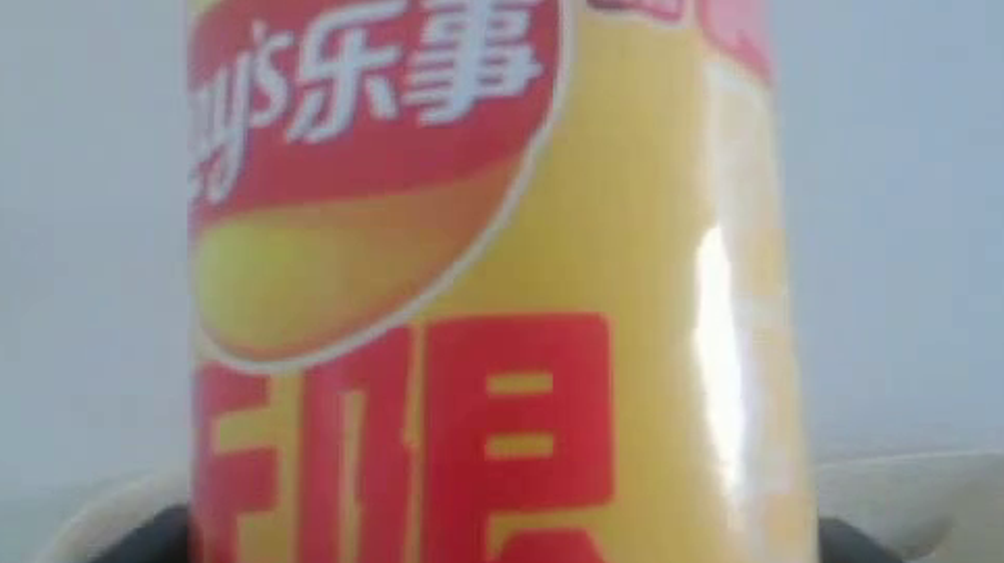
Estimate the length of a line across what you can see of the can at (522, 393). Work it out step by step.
True size ≈ 5.3 cm
Edge pixels: (196, 397), (797, 391)
Size in the image = √((797 - 196)² + (397 - 391)²) = 601 px
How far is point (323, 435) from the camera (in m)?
0.079
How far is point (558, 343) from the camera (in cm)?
7.6
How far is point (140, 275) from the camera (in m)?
0.248
